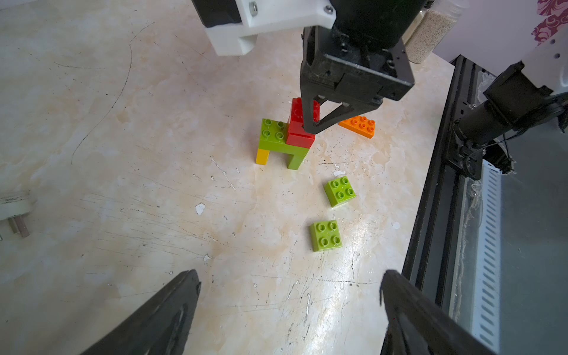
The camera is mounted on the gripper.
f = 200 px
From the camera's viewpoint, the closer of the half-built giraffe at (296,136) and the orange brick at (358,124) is the half-built giraffe.
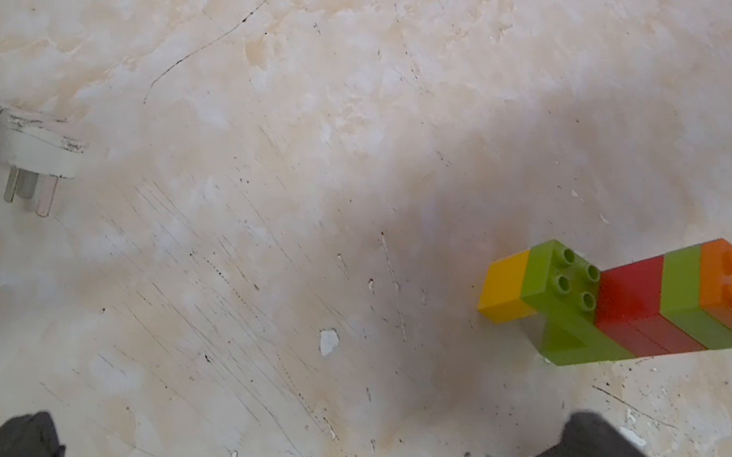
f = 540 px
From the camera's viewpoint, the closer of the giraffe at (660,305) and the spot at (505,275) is the giraffe at (660,305).
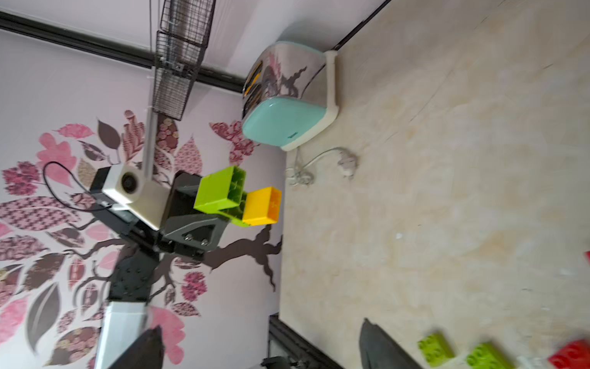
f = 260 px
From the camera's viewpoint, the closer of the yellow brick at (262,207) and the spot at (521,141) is the yellow brick at (262,207).
